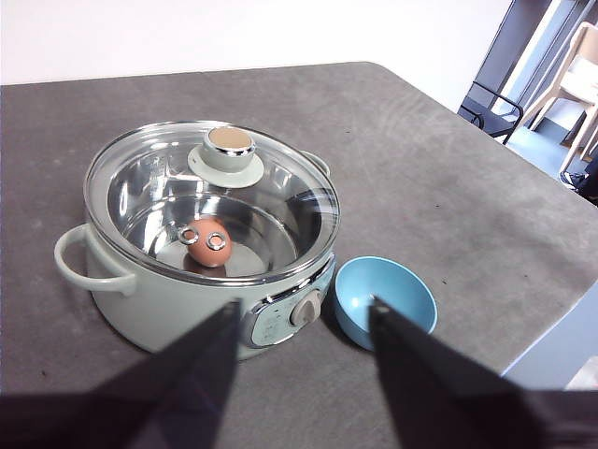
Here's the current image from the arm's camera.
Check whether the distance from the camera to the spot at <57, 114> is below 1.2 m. yes
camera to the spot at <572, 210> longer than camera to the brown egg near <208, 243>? yes
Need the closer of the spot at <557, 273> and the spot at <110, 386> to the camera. the spot at <110, 386>
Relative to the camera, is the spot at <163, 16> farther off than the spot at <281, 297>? yes
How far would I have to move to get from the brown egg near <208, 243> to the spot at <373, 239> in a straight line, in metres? 0.278 m
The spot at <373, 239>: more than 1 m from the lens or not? no
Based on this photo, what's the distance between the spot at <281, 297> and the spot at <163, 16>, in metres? 0.669 m
